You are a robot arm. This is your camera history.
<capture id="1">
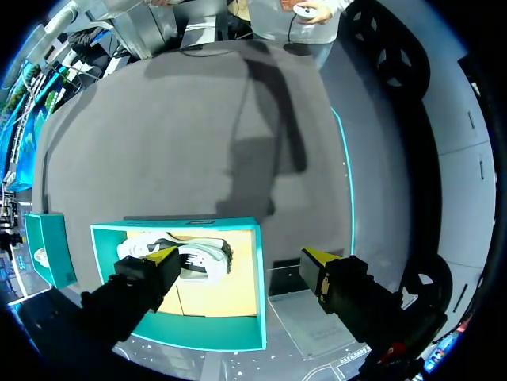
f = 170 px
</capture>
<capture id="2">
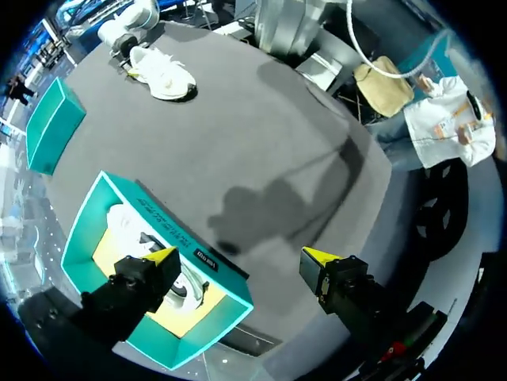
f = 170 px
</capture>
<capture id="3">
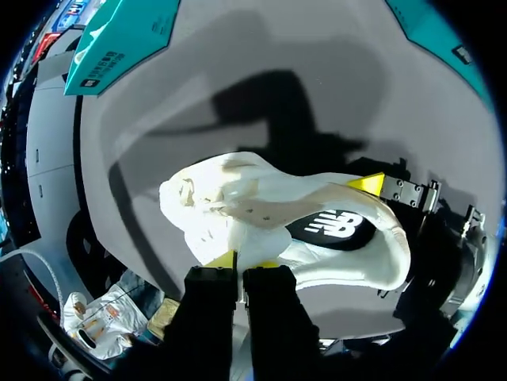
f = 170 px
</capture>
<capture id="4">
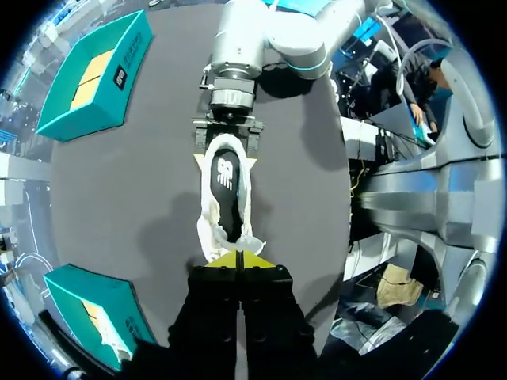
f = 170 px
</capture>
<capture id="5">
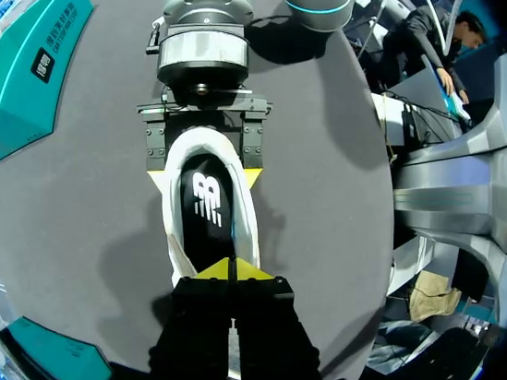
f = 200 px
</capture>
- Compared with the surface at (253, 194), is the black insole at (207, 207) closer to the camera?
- Yes
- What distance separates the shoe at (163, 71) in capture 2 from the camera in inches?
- 12.8 inches
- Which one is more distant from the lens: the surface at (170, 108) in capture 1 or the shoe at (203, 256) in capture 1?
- The surface at (170, 108) in capture 1
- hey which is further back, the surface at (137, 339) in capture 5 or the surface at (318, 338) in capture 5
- The surface at (318, 338) in capture 5
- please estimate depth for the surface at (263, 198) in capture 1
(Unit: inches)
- 16.0 inches
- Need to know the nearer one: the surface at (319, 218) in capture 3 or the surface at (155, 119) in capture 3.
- The surface at (319, 218) in capture 3
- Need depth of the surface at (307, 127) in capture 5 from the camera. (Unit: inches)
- 11.0 inches
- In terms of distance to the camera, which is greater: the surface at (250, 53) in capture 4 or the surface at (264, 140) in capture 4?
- The surface at (264, 140) in capture 4
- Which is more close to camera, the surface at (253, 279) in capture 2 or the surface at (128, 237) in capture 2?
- The surface at (128, 237) in capture 2
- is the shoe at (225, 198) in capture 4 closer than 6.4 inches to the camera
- No
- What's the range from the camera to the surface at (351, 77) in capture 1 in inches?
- 53.5 inches
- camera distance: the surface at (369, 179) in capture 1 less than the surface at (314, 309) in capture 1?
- No
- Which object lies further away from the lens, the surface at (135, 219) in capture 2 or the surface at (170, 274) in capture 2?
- The surface at (135, 219) in capture 2
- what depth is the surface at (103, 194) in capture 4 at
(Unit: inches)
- 12.1 inches
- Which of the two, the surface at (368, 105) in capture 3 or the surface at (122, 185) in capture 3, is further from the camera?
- The surface at (122, 185) in capture 3
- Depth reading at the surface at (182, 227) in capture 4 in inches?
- 13.5 inches
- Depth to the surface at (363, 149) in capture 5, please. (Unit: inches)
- 12.0 inches
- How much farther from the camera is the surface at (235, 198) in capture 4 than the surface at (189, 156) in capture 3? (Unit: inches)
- 3.7 inches
